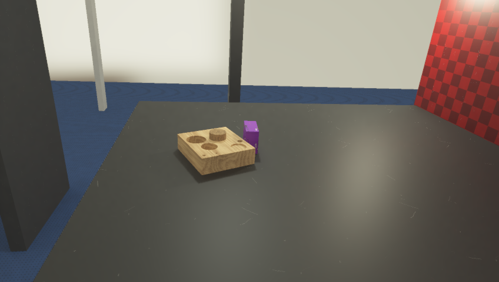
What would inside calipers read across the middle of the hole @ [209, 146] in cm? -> 4.2
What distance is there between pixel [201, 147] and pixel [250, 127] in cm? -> 15.0
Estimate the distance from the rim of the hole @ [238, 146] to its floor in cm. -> 0.4
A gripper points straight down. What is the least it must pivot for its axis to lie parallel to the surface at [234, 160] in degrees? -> 0
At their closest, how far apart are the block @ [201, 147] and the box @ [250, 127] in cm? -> 0.6
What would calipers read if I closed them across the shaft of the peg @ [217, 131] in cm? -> 4.5
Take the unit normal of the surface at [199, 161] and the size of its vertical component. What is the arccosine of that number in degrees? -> 90
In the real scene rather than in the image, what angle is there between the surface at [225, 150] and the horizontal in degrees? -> 1
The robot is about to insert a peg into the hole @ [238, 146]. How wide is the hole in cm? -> 4.0
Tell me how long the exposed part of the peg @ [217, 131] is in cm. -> 1.8
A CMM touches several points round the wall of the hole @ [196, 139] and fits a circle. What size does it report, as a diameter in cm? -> 5.2
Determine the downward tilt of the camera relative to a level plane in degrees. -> 23
